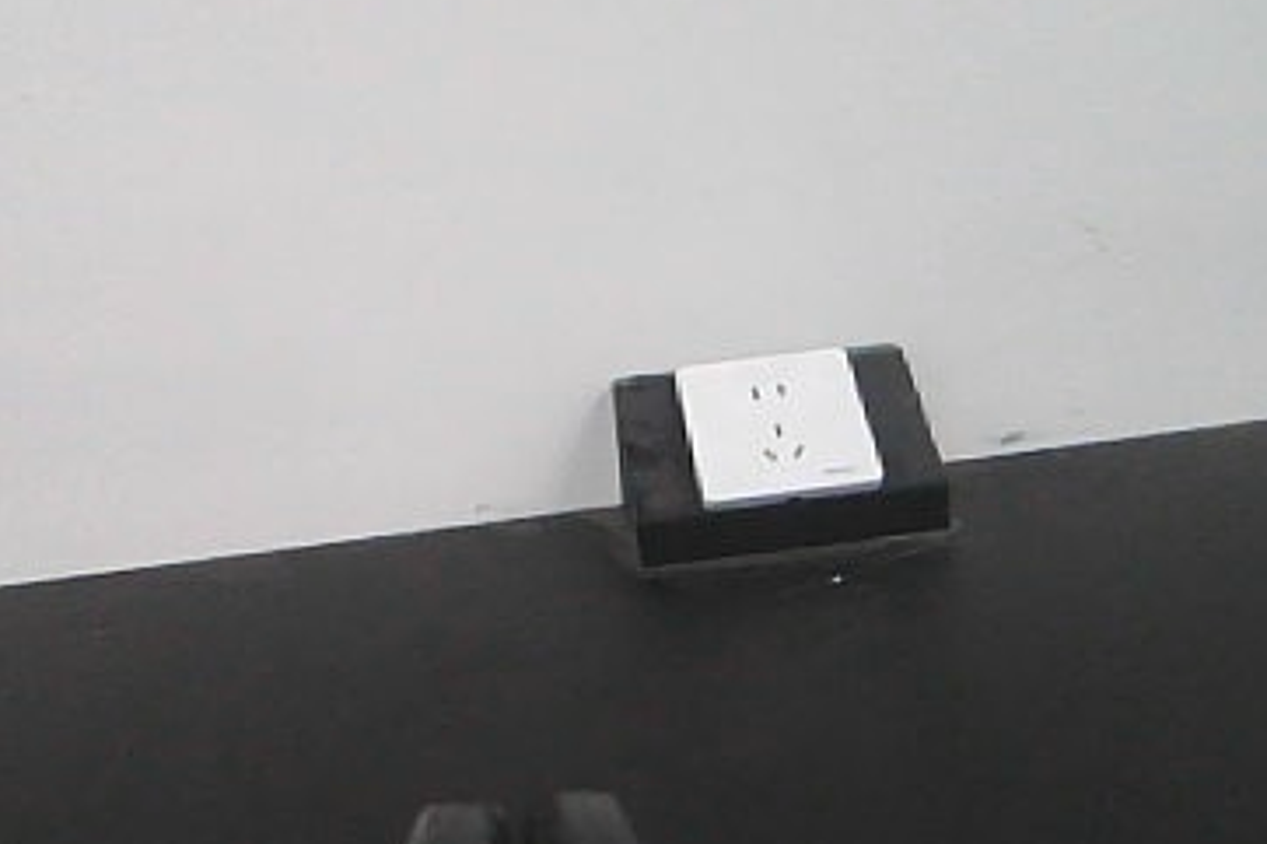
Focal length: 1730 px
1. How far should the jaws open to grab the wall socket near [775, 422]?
About 8 cm
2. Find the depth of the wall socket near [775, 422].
About 83 cm
